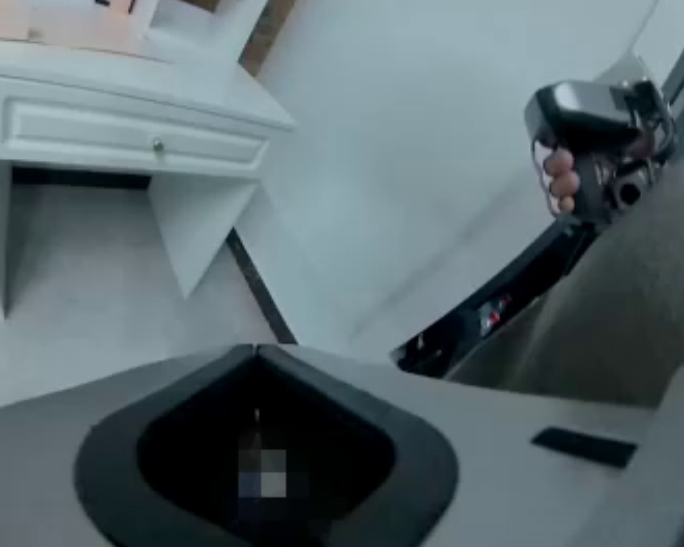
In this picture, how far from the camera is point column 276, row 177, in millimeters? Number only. 1133
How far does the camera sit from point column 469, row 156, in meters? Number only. 0.754
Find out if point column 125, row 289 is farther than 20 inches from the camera yep
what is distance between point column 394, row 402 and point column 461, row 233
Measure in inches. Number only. 31.0
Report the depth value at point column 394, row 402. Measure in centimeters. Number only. 8.2
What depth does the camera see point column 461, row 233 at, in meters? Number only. 0.804
